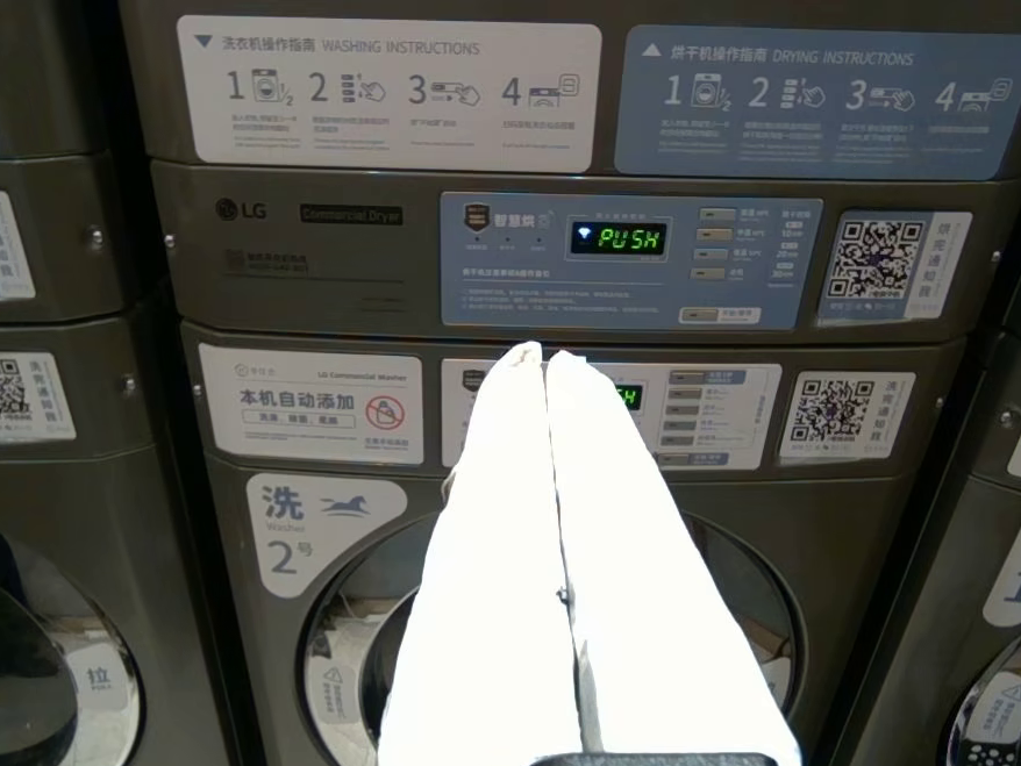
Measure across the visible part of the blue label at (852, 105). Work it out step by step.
Actual size ~ 27.8 cm
Opposite edges: (621, 99), (1018, 110)
Size in pixels = sqrt((1018 - 621)**2 + (110 - 99)**2) = 397 px
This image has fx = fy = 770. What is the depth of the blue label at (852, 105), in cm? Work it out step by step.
Distance from the camera = focal length * actual size / size in pixels = 770 * 27.8 / 397 = 53.9 cm
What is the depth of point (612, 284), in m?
0.579
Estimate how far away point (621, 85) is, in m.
0.510
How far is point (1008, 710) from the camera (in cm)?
78.4
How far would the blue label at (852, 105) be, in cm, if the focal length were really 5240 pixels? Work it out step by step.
Distance from the camera = focal length * actual size / size in pixels = 5240 * 27.8 / 397 = 366.9 cm
